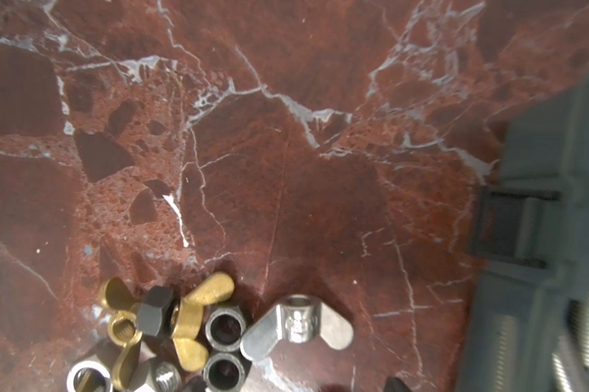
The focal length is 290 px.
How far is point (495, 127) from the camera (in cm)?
13.8
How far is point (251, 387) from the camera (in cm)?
15.0
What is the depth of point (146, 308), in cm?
12.9
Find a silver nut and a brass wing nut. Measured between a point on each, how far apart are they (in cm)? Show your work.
Silver nut: at (155, 382), depth ≈ 13.1 cm
Brass wing nut: at (215, 290), depth ≈ 14.0 cm
Offset in the image plane ≈ 4.5 cm
Depth offset = 14.0 - 13.1 = 0.9 cm
Total distance = √(offset in the image plane² + depth offset²) = √(4.5² + 0.9²) = 4.6 cm
